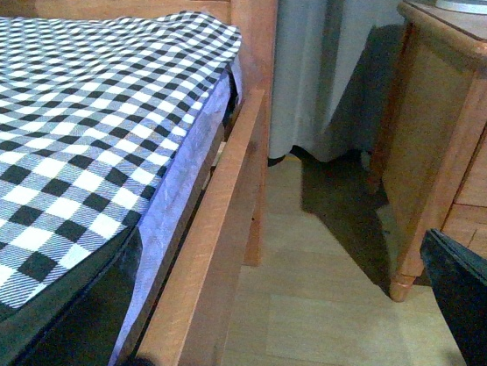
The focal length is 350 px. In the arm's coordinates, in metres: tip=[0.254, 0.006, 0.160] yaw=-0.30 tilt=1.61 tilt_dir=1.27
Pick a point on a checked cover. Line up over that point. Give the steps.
Checked cover: at (74, 127)
Where the gripper would land: below the picture
Offset right in the picture ≈ -0.108 m
Offset up in the picture ≈ 0.107 m
Picture right, in the arm's axes = (cos(yaw), sin(yaw)) = (cos(-0.30), sin(-0.30)) = (0.955, -0.296)
Picture up, in the arm's axes = (-sin(yaw), cos(yaw)) = (0.296, 0.955)
Move = offset right × picture right + offset up × picture up = -0.108 × (0.955, -0.296) + 0.107 × (0.296, 0.955) = (-0.071, 0.134) m
New position = tip + move = (0.254, 0.006) + (-0.071, 0.134) = (0.183, 0.140) m
Distance to move = √((-0.071)² + 0.134²) = 0.152 m
Already lined up (within 0.02 m)? 0.152 ≥ 0.02, so no
